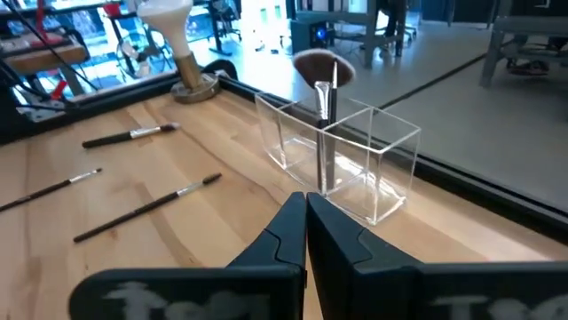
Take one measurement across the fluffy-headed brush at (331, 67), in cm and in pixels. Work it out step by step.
Actual size: about 6.3 cm
Edges: (296, 69), (352, 67)
Apparent size = sqrt((352 - 296)^2 + (69 - 67)^2) = 56 px
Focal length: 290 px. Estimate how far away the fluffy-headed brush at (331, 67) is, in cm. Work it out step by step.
Distance = focal length * actual size / apparent size = 290 * 6.3 / 56 = 32.6 cm
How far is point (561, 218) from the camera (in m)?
0.223
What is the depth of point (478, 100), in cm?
226.8
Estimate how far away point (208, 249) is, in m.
0.257
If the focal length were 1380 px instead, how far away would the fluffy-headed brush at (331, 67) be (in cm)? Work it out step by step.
Distance = focal length * actual size / apparent size = 1380 * 6.3 / 56 = 155.2 cm
